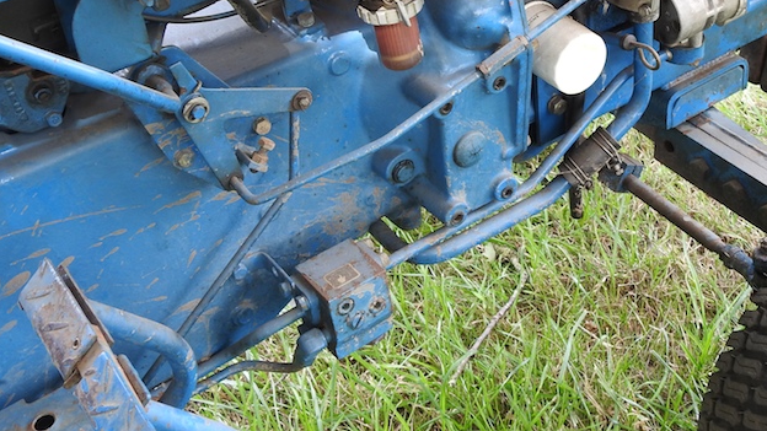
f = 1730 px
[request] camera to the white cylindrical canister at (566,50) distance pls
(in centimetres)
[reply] 189 cm.
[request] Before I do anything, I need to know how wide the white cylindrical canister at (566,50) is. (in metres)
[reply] 0.08 m.
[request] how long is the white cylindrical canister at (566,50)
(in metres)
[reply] 0.11 m.
